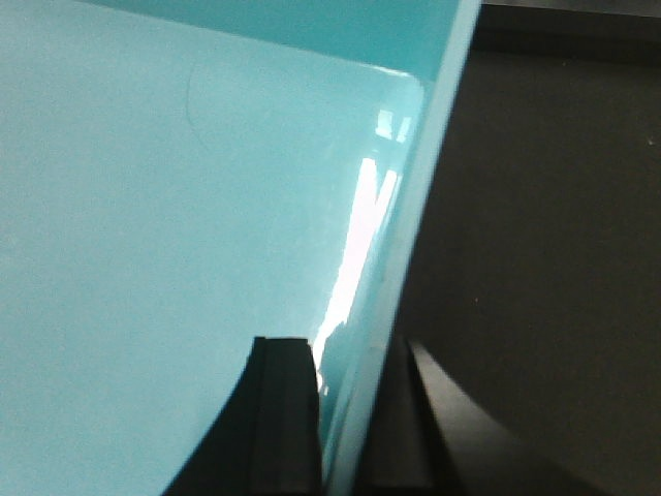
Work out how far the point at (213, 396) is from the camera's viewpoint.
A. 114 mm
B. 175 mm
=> B.
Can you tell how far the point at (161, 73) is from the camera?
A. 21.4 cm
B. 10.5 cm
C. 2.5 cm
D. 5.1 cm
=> A.
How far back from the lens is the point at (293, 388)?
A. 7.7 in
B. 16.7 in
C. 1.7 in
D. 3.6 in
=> D.
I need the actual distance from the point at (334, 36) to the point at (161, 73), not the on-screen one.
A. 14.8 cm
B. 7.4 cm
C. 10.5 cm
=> B.
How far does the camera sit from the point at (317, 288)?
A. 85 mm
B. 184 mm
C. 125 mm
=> B.
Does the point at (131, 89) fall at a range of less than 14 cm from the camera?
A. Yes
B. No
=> B.
